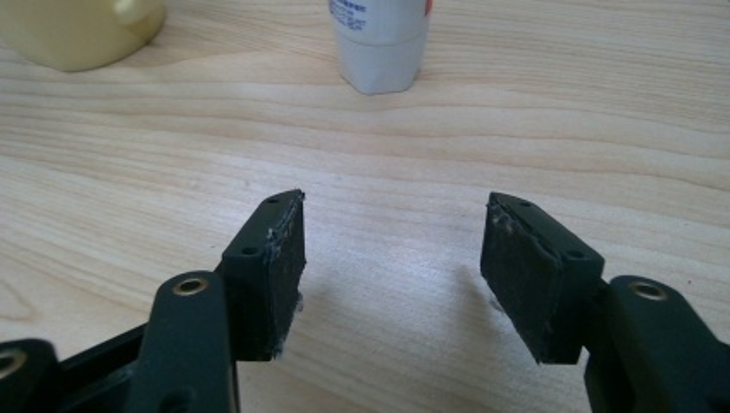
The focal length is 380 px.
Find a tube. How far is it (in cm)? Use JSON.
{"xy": [383, 43], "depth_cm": 13.4}
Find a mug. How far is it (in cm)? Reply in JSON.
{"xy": [78, 30], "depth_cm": 15.5}
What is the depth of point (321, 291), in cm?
11.5
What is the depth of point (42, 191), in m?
0.138
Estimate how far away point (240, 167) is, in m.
0.141
